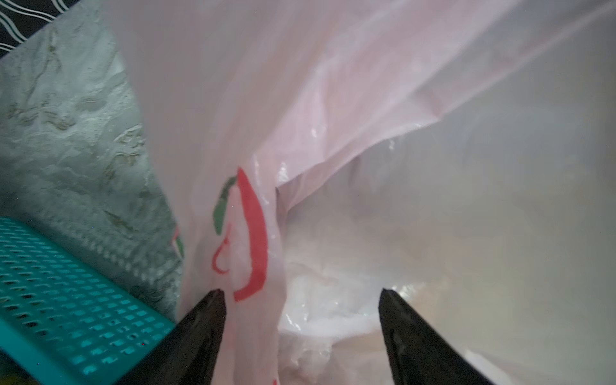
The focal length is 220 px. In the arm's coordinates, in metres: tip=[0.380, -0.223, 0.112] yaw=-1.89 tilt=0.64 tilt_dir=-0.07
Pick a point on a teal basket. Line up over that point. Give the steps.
Teal basket: pixel (78, 330)
Spot straight below the gripper: (324, 260)
Gap right in the picture ≈ -0.162 m
Gap up in the picture ≈ -0.036 m
Picture right, in the arm's axes = (cos(yaw), sin(yaw)) = (cos(-1.89), sin(-1.89)) = (-0.314, -0.949)
Picture up, in the arm's axes = (-sin(yaw), cos(yaw)) = (0.949, -0.314)
Move = gap right × picture right + gap up × picture up = -0.162 × (-0.314, -0.949) + (-0.036) × (0.949, -0.314) = (0.017, 0.165) m
New position = tip + move = (0.380, -0.223) + (0.017, 0.165) = (0.397, -0.058) m
Distance to move = √(0.017² + 0.165²) = 0.166 m
Already lined up (within 0.02 m)? 0.166 ≥ 0.02, so no
